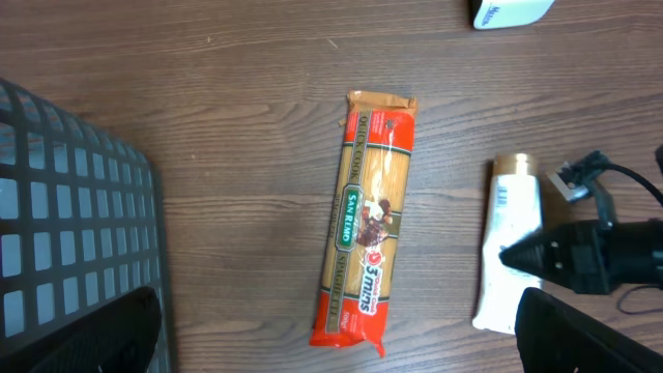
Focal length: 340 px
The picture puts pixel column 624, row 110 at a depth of 42.9 cm.
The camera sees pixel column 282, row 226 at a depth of 44.2 cm.
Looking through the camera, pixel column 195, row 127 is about 45.9 cm away.
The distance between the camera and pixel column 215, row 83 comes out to 46.2 cm.
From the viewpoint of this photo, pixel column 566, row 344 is 7.0 cm away.
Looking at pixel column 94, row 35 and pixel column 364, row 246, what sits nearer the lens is pixel column 364, row 246.
